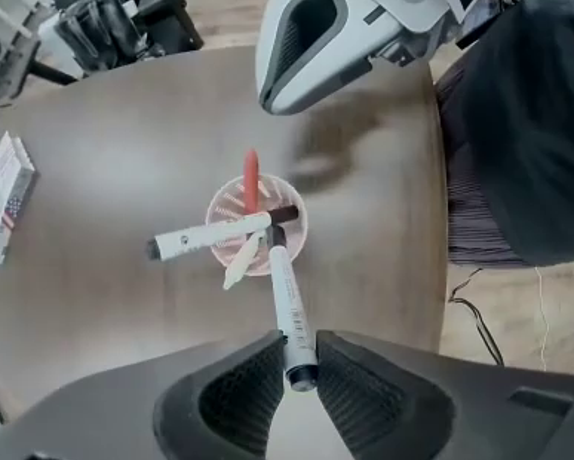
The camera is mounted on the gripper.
Query: How far do you reckon the white marker at (x=285, y=307) is from the dark table at (x=120, y=290)?
(a) 50 centimeters
(b) 31 centimeters
(c) 11 centimeters
(d) 19 centimeters
Result: b
Query: distance from camera to the spot at pixel (x=473, y=297)?
(a) 100 centimeters
(b) 218 centimeters
Result: a
Query: Any idea how far the spot at pixel (x=242, y=70) is from the spot at pixel (x=126, y=316)?
(a) 70 centimeters
(b) 41 centimeters
Result: b
Query: Which is closer to where the photo was taken from, the dark table at (x=120, y=290) or the red pen at (x=249, y=177)?
(a) the dark table
(b) the red pen
Result: b
Query: Is the distance from the camera to the pink pen holder at (x=226, y=204) smaller than the distance from the camera to the white marker at (x=285, y=307)?
(a) Yes
(b) No
Result: b
Query: distance from camera to the spot at pixel (x=230, y=80)?
(a) 4 centimeters
(b) 15 centimeters
(c) 8 centimeters
(d) 29 centimeters
Result: d
Query: From where this photo was taken, how far away is the spot at pixel (x=126, y=316)?
(a) 29 centimeters
(b) 49 centimeters
Result: a
